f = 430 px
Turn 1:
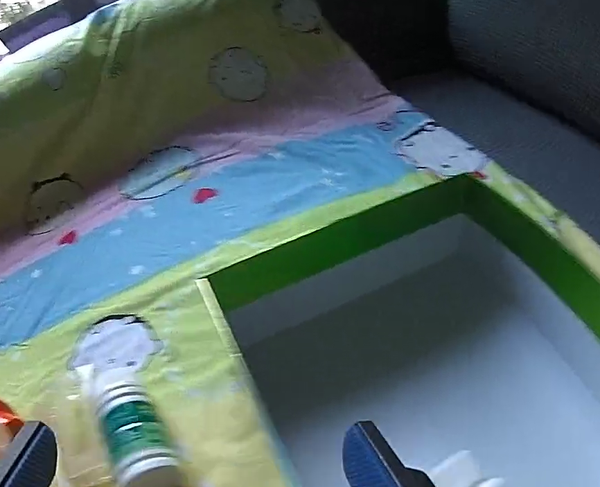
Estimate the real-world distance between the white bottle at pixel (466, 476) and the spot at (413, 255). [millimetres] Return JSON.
{"answer_mm": 156}
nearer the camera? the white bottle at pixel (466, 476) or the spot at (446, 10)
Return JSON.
{"answer": "white bottle at pixel (466, 476)"}
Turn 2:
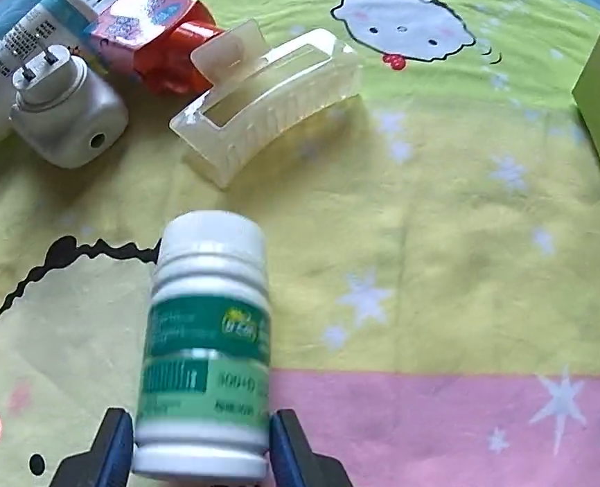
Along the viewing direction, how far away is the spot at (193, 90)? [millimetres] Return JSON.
{"answer_mm": 184}
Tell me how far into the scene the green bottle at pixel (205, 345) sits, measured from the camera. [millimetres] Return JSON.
{"answer_mm": 102}
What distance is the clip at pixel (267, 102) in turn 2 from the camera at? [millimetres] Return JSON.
{"answer_mm": 166}
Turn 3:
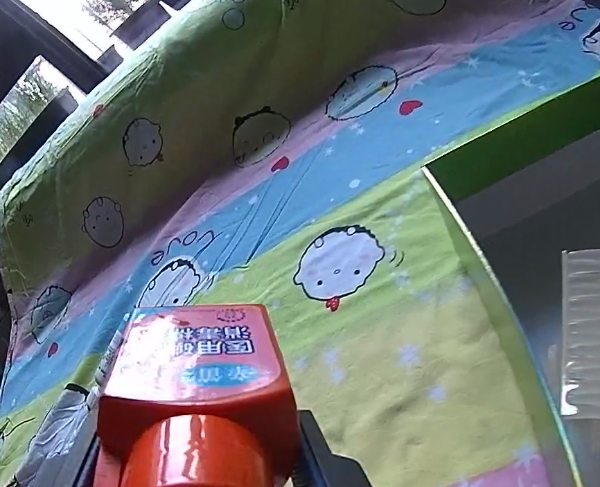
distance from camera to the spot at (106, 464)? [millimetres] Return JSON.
{"answer_mm": 80}
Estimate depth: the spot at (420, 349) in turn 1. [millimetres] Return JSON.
{"answer_mm": 262}
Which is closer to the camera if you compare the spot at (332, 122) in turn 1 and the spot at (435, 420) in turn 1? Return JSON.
{"answer": "spot at (435, 420) in turn 1"}
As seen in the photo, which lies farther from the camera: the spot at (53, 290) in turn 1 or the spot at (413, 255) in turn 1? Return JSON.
{"answer": "spot at (53, 290) in turn 1"}
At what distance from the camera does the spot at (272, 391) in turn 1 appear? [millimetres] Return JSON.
{"answer_mm": 250}
